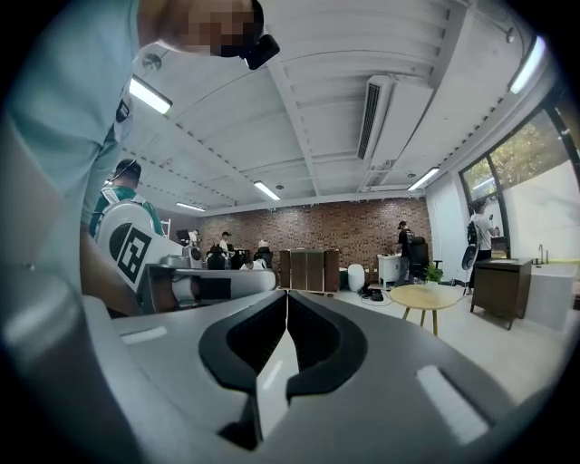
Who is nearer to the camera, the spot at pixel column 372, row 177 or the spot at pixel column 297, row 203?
the spot at pixel column 372, row 177

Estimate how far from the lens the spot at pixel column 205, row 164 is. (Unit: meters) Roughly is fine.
2.7m

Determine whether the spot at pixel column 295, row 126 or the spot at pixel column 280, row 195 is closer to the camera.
the spot at pixel column 295, row 126

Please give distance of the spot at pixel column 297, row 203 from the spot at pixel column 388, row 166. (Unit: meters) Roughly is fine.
2.8m

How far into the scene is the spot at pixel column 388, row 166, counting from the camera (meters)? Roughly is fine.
2.6m

